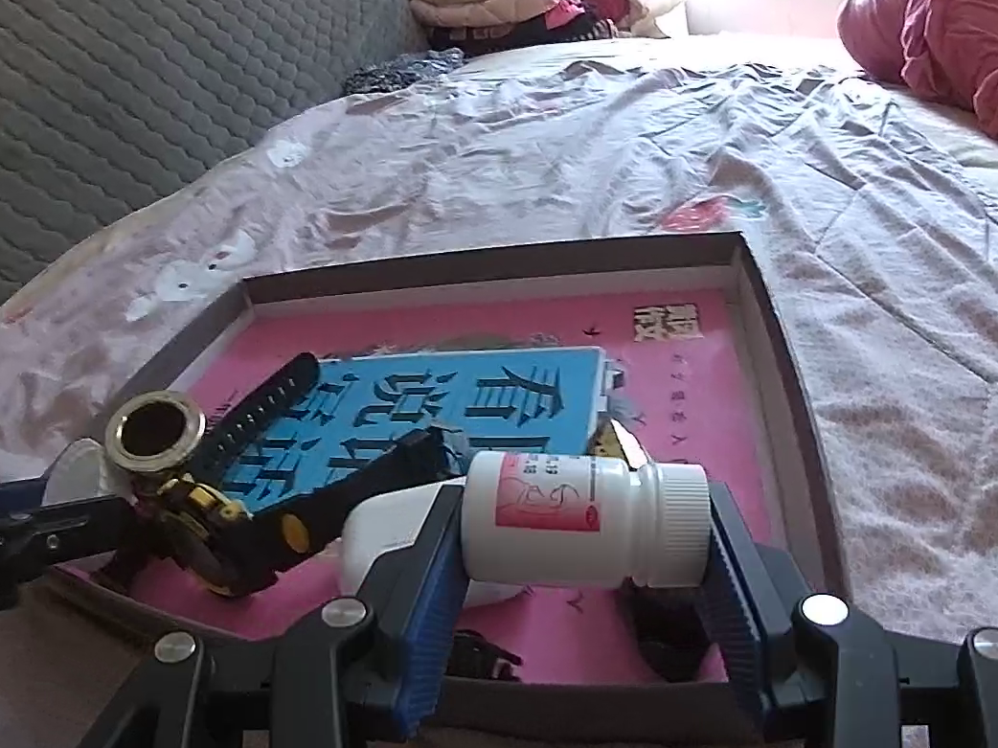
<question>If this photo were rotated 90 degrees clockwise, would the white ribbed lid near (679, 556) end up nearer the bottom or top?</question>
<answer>bottom</answer>
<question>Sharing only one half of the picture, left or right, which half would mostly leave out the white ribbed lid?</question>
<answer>left</answer>
